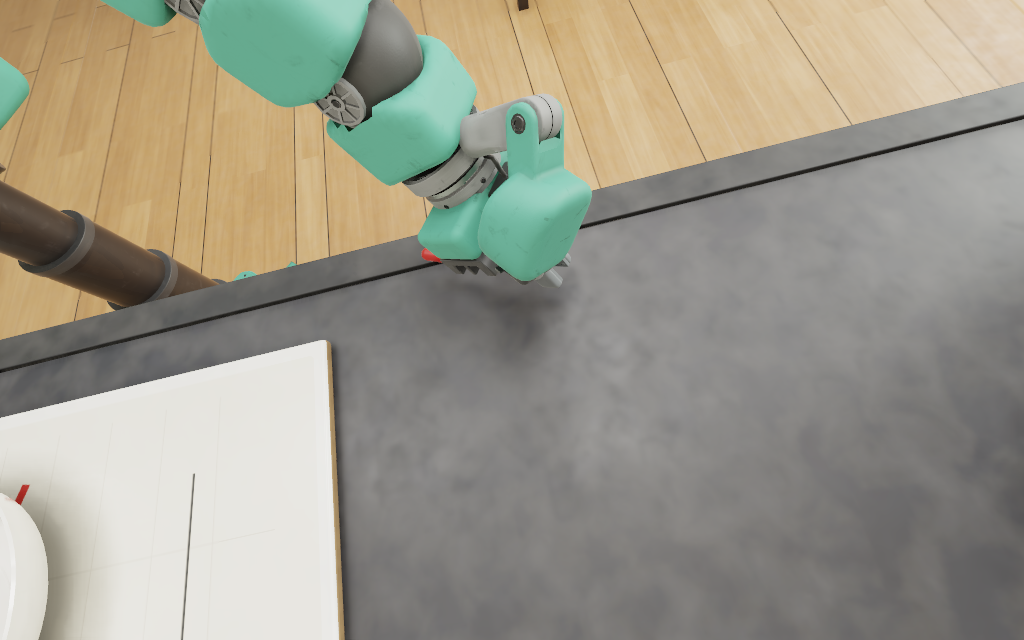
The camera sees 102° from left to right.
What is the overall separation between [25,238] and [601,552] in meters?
0.926

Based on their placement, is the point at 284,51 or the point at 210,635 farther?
the point at 210,635

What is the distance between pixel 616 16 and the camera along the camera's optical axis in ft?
5.982

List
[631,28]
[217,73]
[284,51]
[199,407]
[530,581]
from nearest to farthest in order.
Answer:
[284,51] → [530,581] → [199,407] → [631,28] → [217,73]

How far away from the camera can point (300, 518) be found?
0.363 metres

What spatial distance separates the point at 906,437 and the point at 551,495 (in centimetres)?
29.1

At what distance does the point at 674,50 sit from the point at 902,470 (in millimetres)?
1879

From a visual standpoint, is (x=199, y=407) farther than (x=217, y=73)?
No

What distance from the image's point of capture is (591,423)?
1.224 feet

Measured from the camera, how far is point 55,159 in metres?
1.968

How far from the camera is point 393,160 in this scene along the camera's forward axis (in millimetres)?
253

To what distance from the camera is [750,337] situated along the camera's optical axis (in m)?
0.381

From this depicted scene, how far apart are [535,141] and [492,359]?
0.232 meters

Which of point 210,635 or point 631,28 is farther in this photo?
point 631,28

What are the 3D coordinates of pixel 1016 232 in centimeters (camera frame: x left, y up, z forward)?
(-46.2, 8.0, 38.4)

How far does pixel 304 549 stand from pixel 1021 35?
264.8 cm

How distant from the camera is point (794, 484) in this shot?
33.7cm

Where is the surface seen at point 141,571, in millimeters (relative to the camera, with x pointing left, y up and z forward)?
(322, -219, 365)

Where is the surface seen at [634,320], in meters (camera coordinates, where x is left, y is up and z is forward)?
(-0.117, 0.000, 0.401)

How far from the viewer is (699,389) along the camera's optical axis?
0.371 m

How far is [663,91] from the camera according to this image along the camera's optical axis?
1.647m

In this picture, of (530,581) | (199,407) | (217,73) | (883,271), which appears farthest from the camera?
(217,73)

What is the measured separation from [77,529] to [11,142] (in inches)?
112.19
